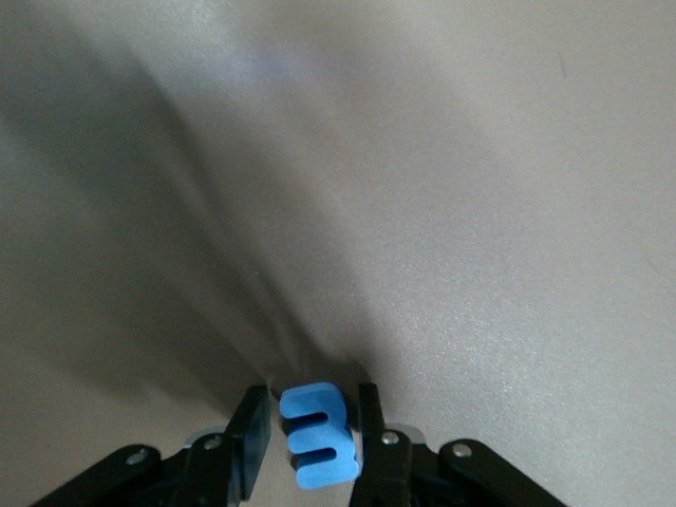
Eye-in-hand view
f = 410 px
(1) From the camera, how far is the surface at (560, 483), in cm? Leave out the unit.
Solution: 16.0
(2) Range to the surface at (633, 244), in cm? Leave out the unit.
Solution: 15.7
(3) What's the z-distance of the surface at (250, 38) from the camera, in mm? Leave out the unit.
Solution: 152
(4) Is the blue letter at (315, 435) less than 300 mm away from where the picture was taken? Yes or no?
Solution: yes
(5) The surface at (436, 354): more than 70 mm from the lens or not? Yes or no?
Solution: yes
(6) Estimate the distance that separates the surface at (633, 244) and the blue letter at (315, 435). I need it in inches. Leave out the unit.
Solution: 5.6
